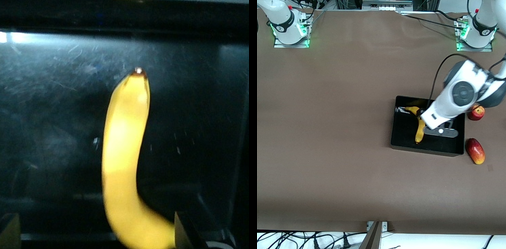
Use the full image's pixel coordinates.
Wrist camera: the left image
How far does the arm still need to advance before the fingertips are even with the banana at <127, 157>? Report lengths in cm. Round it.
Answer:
7 centimetres
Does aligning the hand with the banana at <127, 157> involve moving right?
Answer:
yes
